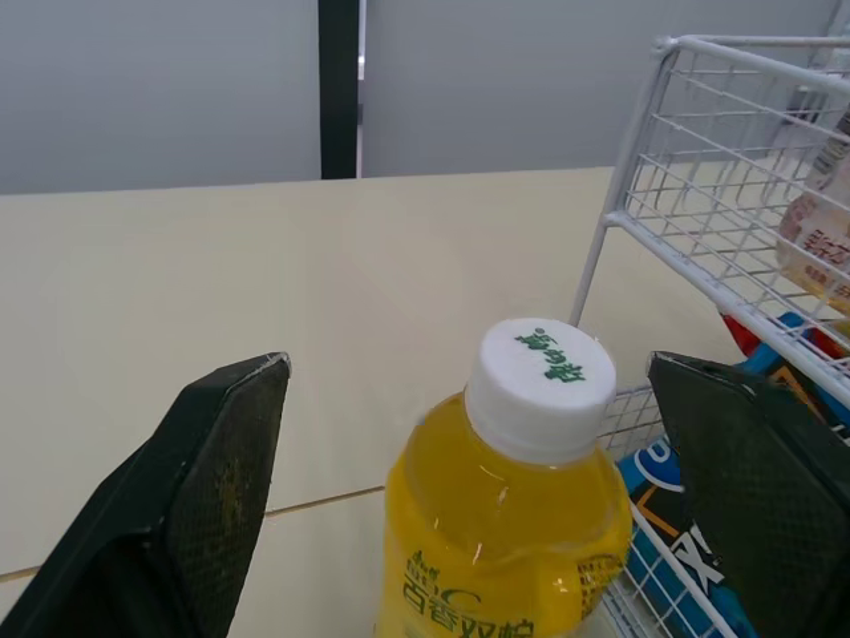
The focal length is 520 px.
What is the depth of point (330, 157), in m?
0.69
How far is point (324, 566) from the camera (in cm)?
22.9
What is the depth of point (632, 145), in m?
0.17
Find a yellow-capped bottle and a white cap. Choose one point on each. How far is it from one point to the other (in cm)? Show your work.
Yellow-capped bottle: pixel (509, 521), depth ≈ 10.8 cm
White cap: pixel (541, 386), depth ≈ 9.6 cm
Offset across the image ≈ 3.0 cm
Depth offset = 10.8 - 9.6 = 1.2 cm
Total distance = sqrt(offset across the image^2 + depth offset^2) = sqrt(3.0^2 + 1.2^2) = 3.2 cm
